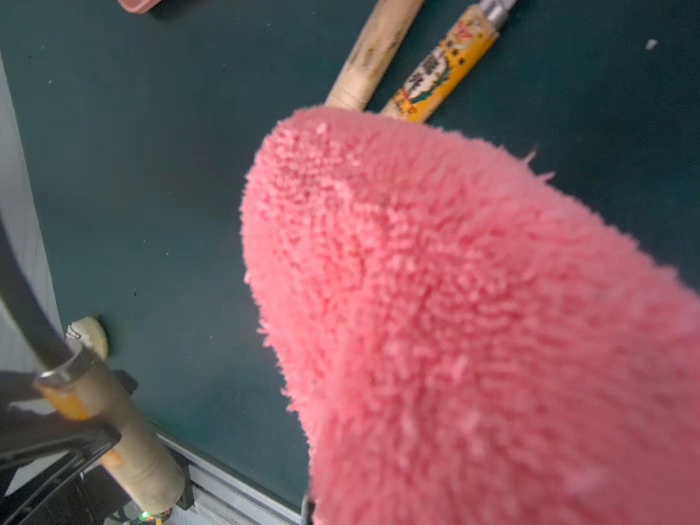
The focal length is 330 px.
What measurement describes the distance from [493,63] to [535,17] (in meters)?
0.029

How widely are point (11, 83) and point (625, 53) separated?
2.851 feet

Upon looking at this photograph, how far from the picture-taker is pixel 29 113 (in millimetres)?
616

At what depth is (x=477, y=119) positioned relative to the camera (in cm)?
18.7

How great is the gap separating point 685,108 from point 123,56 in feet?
1.707

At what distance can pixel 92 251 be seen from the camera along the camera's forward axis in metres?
0.562

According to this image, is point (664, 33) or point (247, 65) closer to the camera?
point (664, 33)

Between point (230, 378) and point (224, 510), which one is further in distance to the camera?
point (224, 510)

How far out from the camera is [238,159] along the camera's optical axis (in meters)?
0.324

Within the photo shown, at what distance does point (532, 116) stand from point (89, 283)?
660mm

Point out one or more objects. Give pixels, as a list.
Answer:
- pink fuzzy rag [511, 314]

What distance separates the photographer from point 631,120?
5.59 inches

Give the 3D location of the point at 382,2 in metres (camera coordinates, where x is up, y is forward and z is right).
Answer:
(0.147, 0.192, 0.020)

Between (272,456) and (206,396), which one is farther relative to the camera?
(206,396)

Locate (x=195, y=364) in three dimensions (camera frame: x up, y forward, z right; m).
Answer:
(-0.112, 0.441, -0.179)

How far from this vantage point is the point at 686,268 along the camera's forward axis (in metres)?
0.139

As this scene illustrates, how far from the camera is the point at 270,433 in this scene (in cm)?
37.3

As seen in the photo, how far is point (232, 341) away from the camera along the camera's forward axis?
384 millimetres
